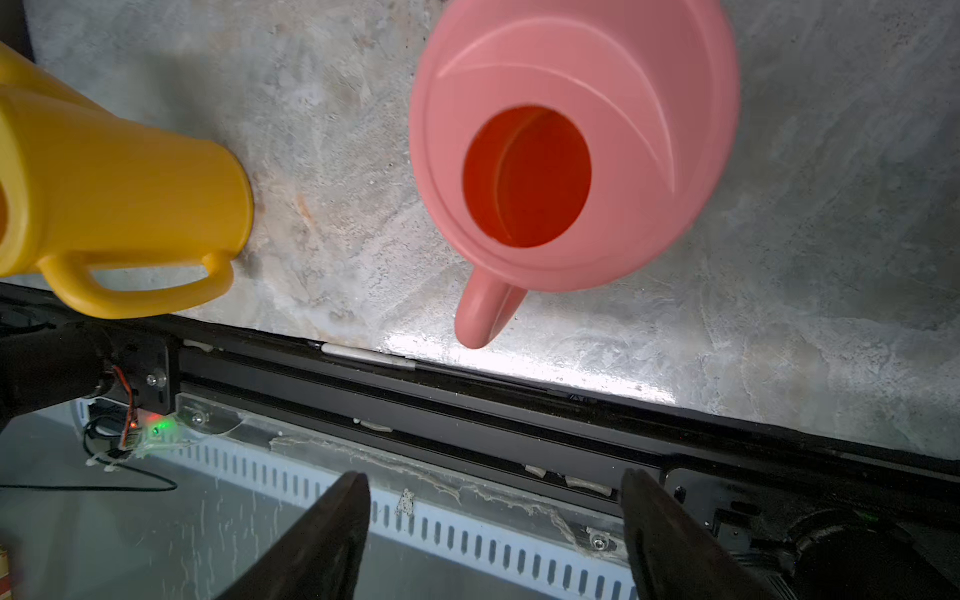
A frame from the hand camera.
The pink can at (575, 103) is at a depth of 9.4 cm.
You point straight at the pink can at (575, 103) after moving 2.4 cm right and 9.1 cm up.
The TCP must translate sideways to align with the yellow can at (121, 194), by 21.1 cm left.
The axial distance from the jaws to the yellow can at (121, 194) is 13.3 cm.
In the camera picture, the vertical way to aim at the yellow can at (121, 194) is up.
